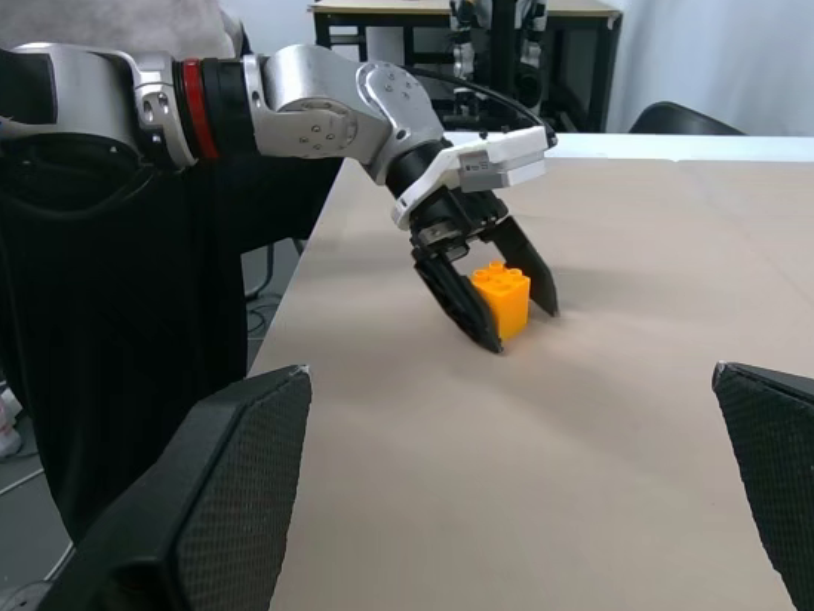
<question>Tell me how long the yellow-orange studded plastic cube at pixel <503, 286> is, end to end. I need it in centimetres. Tell me briefly.</question>
<answer>4.6 cm.</answer>
<question>How far is the yellow-orange studded plastic cube at pixel <503, 286> from me, looking through this camera? I need it in centimetres. Tell me briefly.</question>
<answer>It's roughly 35.3 cm from the lens.</answer>
